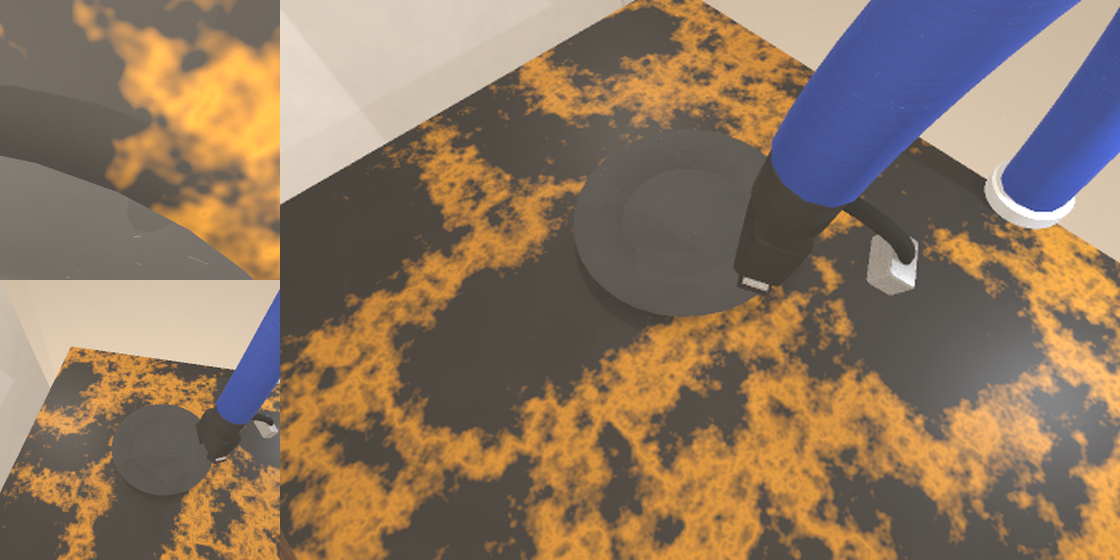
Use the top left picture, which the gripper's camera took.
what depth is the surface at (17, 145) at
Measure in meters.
Roughly 0.150 m from the viewpoint.
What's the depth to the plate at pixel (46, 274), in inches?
The camera is 6.4 in from the plate at pixel (46, 274).
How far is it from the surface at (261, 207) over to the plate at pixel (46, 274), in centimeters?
7.1 cm or so.
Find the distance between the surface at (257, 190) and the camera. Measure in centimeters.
About 14.4 cm from the camera.
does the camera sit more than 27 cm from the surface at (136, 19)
no
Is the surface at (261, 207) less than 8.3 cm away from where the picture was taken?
no
